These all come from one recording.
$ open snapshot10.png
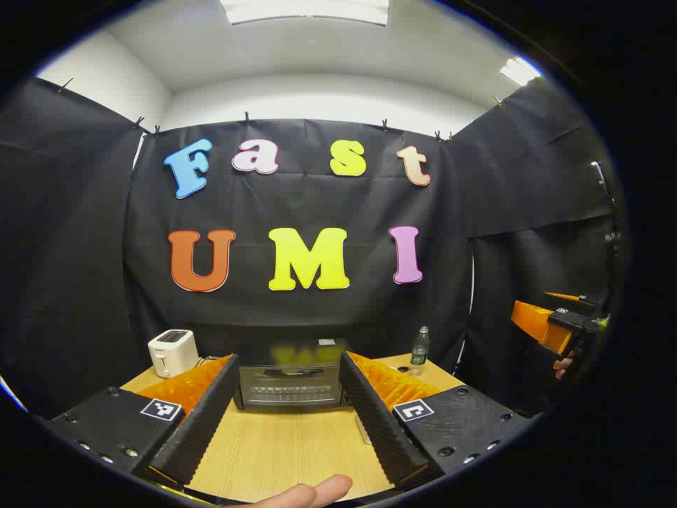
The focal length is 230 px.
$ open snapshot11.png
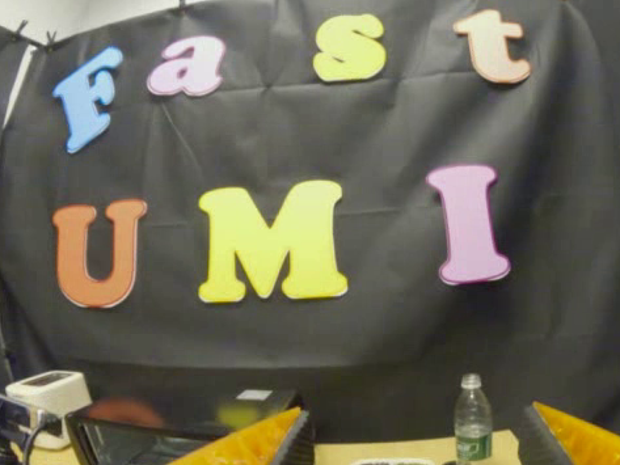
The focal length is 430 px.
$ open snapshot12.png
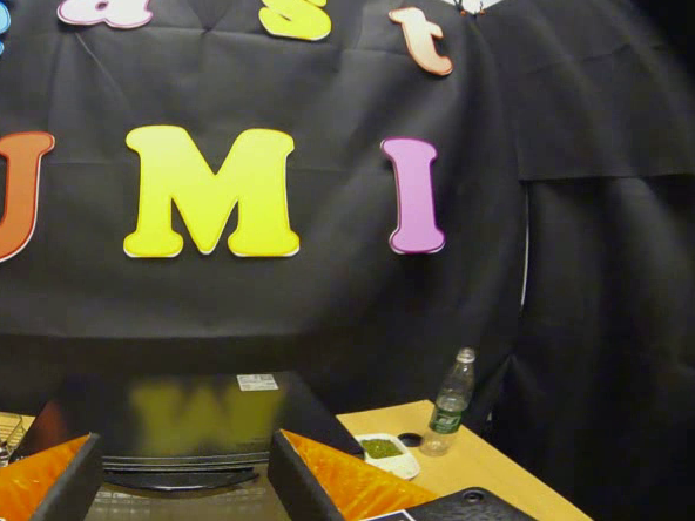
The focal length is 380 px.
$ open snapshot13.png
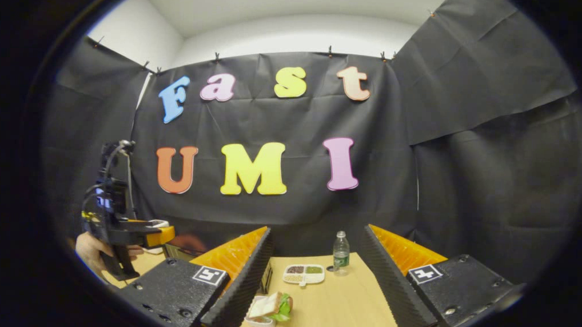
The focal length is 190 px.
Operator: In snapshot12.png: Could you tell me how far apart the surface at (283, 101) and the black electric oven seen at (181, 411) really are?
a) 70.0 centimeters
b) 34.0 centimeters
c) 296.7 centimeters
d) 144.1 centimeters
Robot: a
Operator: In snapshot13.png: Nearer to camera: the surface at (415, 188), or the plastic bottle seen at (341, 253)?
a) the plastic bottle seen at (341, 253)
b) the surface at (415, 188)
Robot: a
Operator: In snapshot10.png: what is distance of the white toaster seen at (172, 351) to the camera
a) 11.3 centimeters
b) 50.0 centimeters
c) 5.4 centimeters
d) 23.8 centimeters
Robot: b
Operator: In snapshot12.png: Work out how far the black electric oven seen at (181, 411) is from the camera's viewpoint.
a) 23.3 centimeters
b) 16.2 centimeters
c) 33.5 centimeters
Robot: c
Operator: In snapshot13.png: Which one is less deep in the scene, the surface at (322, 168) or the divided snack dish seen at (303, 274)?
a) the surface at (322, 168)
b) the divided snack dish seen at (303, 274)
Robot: b
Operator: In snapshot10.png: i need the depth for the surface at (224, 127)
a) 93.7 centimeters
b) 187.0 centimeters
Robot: a
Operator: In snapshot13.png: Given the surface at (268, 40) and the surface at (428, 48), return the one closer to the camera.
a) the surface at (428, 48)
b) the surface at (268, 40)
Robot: a
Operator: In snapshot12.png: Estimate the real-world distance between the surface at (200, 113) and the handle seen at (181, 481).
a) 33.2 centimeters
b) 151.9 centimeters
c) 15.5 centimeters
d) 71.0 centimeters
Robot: d
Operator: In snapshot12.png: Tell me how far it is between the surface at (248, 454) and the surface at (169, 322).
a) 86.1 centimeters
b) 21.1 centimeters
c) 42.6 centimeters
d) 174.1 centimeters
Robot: c
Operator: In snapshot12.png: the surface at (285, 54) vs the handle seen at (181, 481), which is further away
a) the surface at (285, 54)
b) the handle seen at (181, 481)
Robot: a
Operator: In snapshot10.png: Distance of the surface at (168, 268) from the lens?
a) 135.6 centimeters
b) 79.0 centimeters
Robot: b
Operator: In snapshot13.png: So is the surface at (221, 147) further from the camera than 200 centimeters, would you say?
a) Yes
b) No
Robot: b
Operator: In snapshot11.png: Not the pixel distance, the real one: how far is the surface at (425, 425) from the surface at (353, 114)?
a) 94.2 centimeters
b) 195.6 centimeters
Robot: a
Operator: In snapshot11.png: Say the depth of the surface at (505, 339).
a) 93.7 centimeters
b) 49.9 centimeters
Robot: a
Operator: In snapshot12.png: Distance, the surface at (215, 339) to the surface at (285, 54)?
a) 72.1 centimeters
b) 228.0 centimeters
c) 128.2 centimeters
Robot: a
